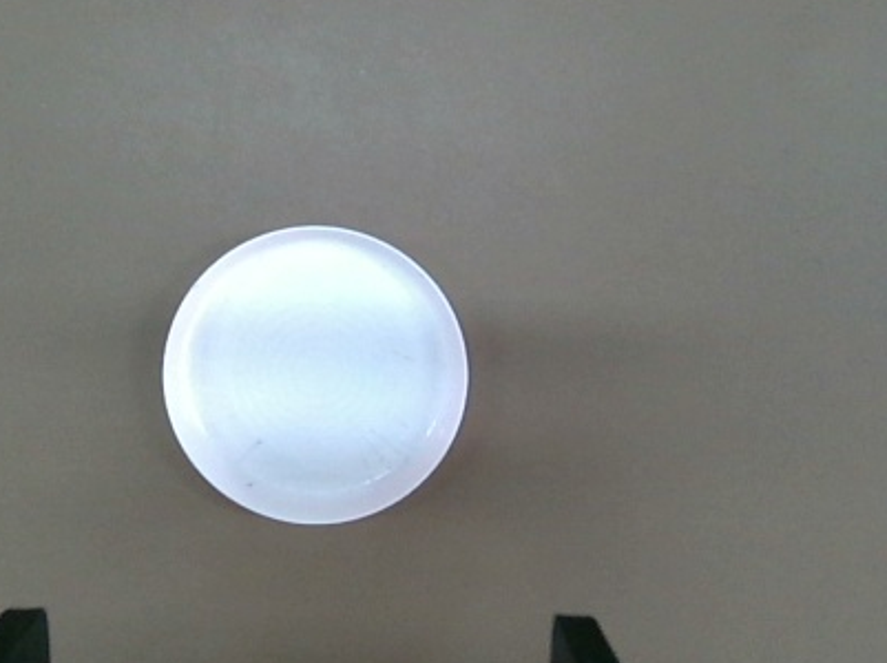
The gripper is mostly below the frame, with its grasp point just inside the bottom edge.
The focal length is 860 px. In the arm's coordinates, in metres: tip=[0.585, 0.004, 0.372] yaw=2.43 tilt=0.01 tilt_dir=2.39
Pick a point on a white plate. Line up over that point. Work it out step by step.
White plate: pixel (317, 352)
Where the gripper would land: (335, 351)
Error right in the picture ~ -0.011 m
Error up in the picture ~ -0.001 m
Picture right, in the arm's axes = (cos(yaw), sin(yaw)) = (cos(2.43), sin(2.43)) = (-0.757, 0.653)
Picture up, in the arm's axes = (-sin(yaw), cos(yaw)) = (-0.653, -0.757)
Move = error right * picture right + error up * picture up = -0.011 * (-0.757, 0.653) + (-0.001) * (-0.653, -0.757) = (0.009, -0.006) m
Target = tip + move = (0.585, 0.004) + (0.009, -0.006) = (0.594, -0.002) m
Length of the move = sqrt(0.009**2 + (-0.006)**2) = 0.011 m
Lined up before the move (within 0.02 m)? 0.011 < 0.02, so yes
